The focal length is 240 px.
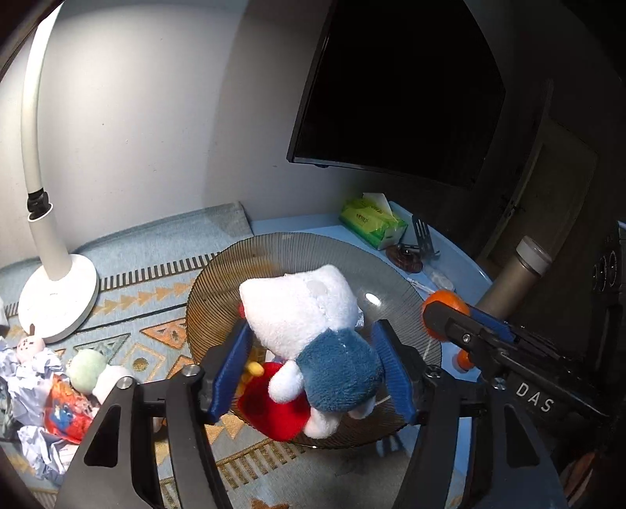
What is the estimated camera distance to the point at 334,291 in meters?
0.111

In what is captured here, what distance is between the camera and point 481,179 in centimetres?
101.4

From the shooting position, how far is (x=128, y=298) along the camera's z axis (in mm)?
249

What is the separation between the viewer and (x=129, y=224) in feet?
1.025

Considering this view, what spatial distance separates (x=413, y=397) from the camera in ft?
0.215

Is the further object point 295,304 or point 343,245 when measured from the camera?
point 343,245

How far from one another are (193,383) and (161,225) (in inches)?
14.58

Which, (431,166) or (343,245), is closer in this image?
(343,245)

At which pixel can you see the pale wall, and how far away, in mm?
(137, 118), 225 mm

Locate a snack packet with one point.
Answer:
(67,411)

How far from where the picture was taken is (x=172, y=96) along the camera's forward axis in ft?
0.783

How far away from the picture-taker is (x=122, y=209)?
0.954 ft

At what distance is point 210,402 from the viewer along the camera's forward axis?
2.53 inches

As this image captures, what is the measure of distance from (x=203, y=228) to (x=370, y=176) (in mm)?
434

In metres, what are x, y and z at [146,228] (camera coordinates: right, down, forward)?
(-0.276, -0.055, 0.337)

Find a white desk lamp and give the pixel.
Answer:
(55, 298)

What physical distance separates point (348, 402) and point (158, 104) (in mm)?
388

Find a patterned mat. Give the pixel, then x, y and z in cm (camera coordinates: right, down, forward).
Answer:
[149, 298], at (-21.1, 4.8, 26.3)

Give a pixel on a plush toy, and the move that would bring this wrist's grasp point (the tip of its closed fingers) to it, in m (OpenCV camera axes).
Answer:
(309,313), offset (0.000, -0.013, -0.031)

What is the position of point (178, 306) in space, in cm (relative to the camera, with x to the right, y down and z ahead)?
(-16.8, 5.8, 27.0)

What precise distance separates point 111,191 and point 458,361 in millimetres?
600

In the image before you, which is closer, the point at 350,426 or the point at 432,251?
the point at 350,426
